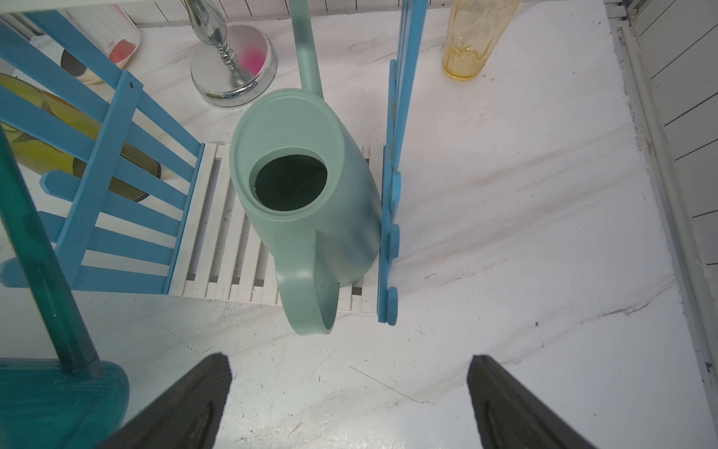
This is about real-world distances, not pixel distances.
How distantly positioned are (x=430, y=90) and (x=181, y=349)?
19.42 inches

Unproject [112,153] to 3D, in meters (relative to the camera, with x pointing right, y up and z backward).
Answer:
(-0.241, 0.067, -0.253)

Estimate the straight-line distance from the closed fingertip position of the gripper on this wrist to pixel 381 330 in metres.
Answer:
0.226

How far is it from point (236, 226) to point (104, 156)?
0.490ft

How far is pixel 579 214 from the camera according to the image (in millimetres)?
320

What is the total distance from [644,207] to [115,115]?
61.7cm

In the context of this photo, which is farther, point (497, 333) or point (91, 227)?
point (497, 333)

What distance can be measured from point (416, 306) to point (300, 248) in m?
0.201

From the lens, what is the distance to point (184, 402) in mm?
70

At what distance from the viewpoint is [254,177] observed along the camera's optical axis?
17.6 cm

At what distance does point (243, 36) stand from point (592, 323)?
25.16 inches

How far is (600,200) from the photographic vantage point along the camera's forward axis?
32.2 cm

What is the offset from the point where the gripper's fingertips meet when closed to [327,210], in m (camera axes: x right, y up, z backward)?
(-0.016, 0.059, -0.070)

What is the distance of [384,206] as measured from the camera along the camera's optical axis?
0.632 feet

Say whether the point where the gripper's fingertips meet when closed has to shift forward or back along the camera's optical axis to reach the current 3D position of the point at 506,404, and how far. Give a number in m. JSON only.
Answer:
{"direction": "back", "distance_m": 0.022}

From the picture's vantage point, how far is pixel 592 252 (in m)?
0.306

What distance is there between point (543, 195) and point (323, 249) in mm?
316

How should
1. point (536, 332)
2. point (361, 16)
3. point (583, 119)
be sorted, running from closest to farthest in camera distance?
1. point (536, 332)
2. point (583, 119)
3. point (361, 16)

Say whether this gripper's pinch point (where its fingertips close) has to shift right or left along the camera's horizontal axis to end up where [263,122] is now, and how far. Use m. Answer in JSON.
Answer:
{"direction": "left", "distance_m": 0.061}

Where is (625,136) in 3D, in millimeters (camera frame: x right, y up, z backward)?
(374, 111, -341)

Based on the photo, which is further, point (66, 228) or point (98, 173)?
point (98, 173)

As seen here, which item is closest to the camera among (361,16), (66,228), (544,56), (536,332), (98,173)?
(66,228)

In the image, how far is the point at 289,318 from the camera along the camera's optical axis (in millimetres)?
179

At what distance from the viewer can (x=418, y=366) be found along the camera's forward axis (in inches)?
11.53

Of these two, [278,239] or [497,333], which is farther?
[497,333]

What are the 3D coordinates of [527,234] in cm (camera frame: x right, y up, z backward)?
(22.5, -1.2, -31.9)

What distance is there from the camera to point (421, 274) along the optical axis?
1.050 feet
